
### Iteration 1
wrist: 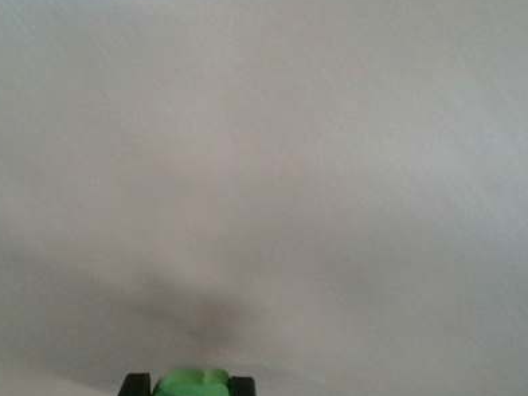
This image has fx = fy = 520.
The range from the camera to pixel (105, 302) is 164 mm.

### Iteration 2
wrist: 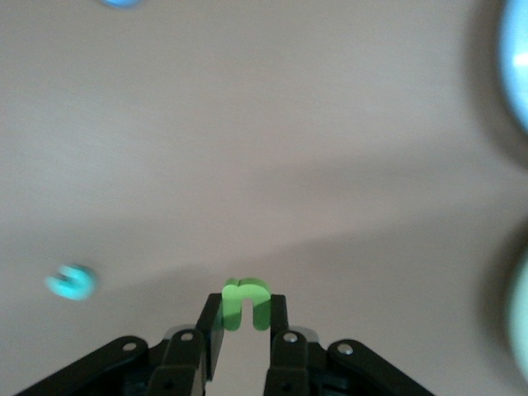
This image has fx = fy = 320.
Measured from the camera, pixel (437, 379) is 280 mm away.
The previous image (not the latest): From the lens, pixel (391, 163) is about 161 mm away.

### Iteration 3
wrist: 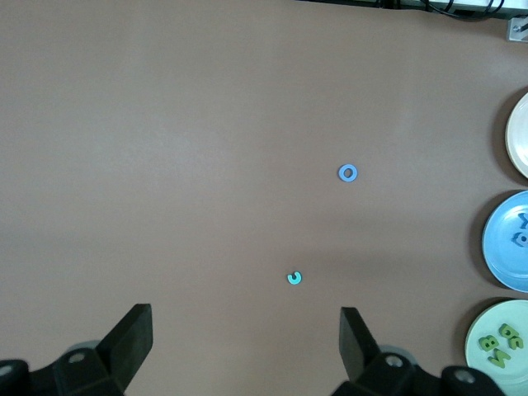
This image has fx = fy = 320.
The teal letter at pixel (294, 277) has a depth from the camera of 621 mm.
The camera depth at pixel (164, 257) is 617 mm.
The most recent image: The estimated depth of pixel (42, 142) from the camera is 599 mm.
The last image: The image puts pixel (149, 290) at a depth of 620 mm.
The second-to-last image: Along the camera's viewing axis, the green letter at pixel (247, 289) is 148 mm out.
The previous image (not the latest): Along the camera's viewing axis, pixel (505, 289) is 273 mm out.
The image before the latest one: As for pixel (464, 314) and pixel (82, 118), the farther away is pixel (464, 314).
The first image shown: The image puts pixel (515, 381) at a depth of 176 mm.
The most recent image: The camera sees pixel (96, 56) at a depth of 591 mm.
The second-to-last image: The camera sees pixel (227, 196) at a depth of 251 mm.
